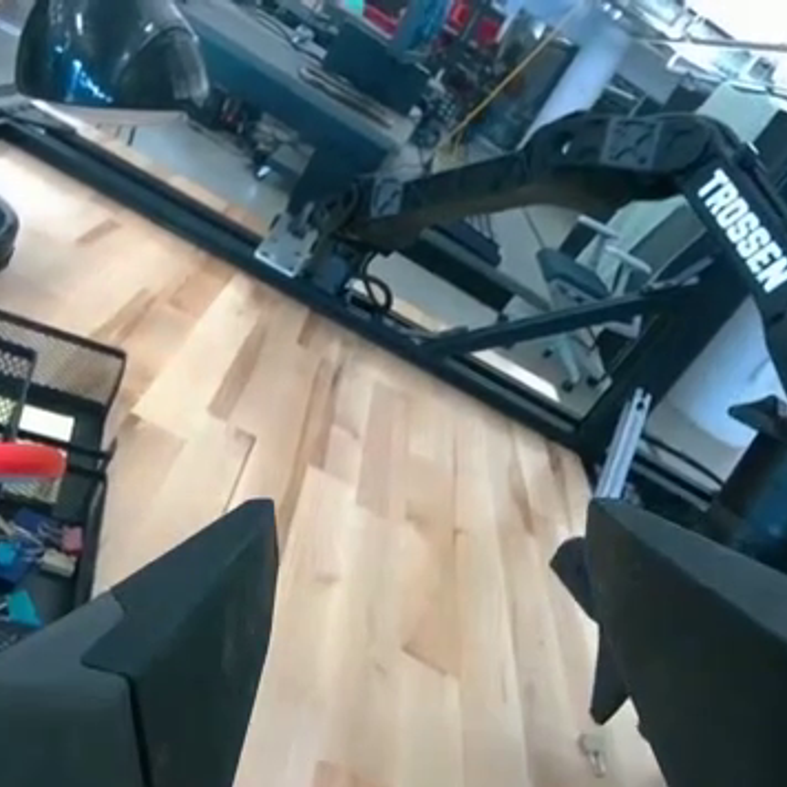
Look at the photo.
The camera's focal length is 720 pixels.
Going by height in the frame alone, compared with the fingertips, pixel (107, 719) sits lower.
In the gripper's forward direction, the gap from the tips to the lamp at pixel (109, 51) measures 38.5 centimeters.
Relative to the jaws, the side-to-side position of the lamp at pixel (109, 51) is 17.0 centimeters left.
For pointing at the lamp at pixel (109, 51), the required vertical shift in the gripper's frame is up.
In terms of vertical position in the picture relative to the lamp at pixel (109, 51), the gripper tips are further down.
